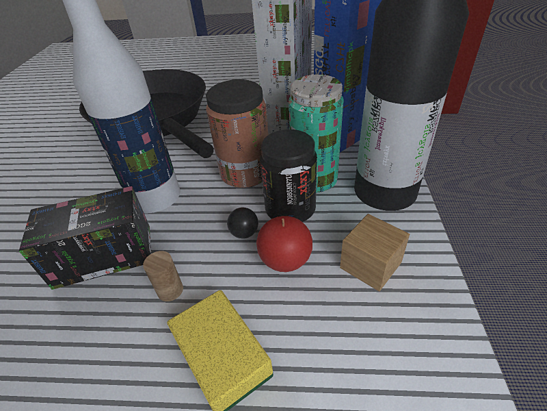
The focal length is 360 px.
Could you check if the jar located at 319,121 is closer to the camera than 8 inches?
nope
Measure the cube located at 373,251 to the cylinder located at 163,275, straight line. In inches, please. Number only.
8.6
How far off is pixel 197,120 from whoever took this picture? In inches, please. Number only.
27.3
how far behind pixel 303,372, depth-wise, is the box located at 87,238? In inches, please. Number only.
2.1
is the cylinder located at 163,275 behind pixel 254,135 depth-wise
nope
